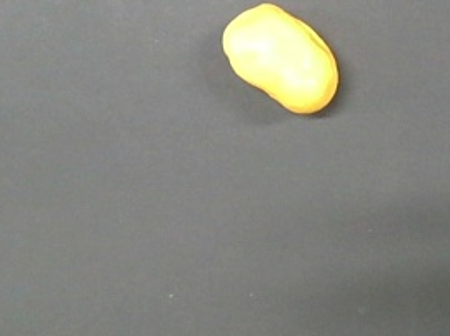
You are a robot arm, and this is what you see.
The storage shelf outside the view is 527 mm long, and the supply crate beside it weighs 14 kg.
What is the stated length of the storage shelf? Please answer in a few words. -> 527 mm
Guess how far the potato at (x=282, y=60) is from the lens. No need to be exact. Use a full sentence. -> The camera sees the potato at (x=282, y=60) at a depth of 0.46 m.
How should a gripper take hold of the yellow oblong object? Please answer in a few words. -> Gently, across its narrower width.
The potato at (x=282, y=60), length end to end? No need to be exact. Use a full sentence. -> The object referred to as the potato at (x=282, y=60) is roughly 0.09 m long.
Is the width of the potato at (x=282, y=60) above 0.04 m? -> yes
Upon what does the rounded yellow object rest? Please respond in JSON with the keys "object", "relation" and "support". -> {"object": "rounded yellow object", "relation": "on", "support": "dark grey surface"}
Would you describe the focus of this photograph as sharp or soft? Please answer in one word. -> Soft
